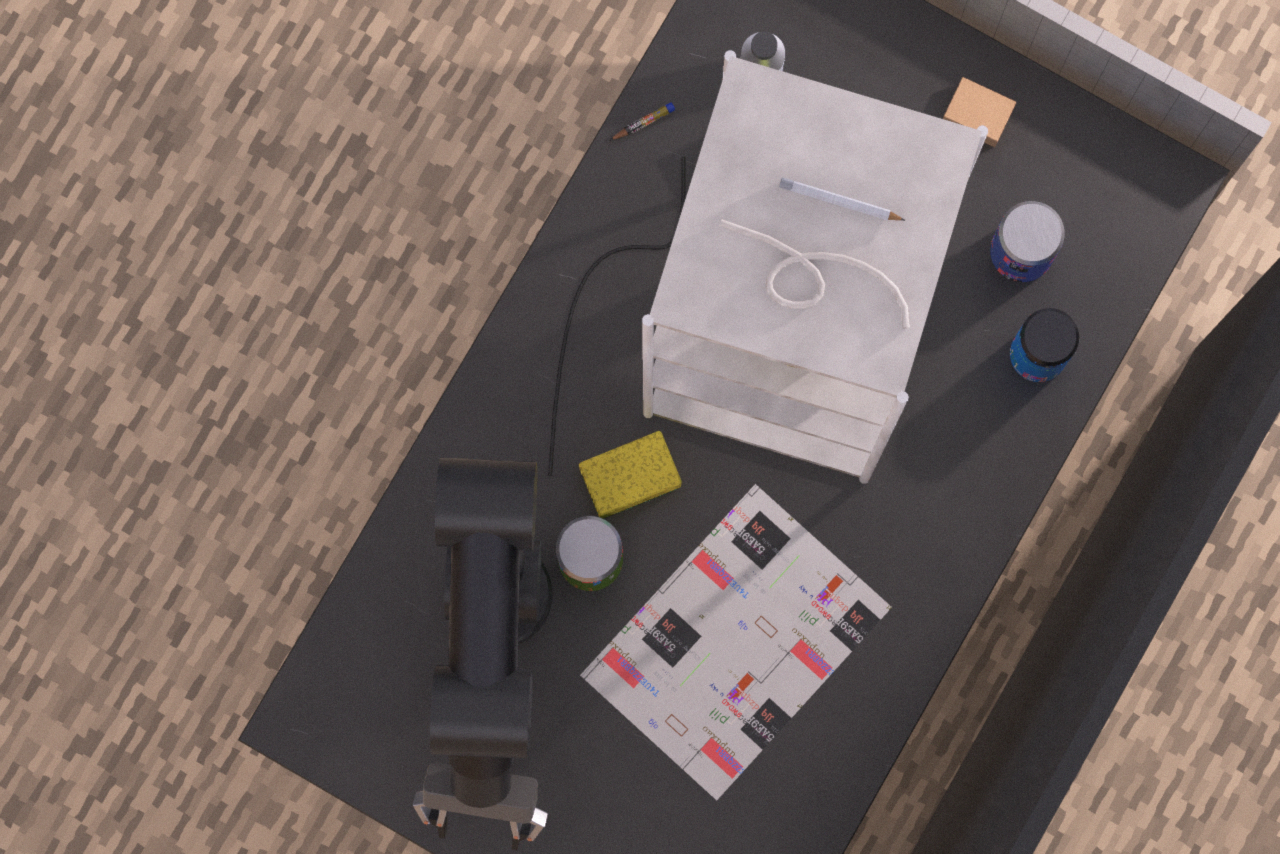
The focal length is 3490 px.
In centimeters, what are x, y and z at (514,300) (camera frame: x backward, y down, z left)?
(-402.9, -14.6, 14.5)

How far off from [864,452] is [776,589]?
0.186 metres

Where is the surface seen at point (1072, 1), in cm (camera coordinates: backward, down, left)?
(-505.5, -61.7, -62.7)

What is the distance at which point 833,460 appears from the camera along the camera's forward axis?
3987 mm

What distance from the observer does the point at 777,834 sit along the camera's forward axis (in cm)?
394.0

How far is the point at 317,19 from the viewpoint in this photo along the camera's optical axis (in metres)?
5.054

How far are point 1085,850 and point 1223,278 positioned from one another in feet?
2.760

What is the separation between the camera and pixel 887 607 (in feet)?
13.046

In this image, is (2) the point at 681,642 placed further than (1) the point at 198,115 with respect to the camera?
No

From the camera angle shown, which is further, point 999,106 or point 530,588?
point 999,106

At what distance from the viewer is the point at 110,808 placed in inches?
192.55

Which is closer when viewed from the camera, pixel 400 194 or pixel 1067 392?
pixel 1067 392

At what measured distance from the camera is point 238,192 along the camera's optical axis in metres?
5.018

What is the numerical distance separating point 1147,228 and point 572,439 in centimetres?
71.0

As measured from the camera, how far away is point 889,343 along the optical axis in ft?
11.149

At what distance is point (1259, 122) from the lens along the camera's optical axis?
3942 mm

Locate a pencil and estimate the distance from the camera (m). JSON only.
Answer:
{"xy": [645, 121], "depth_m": 4.049}

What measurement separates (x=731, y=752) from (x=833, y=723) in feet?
0.395
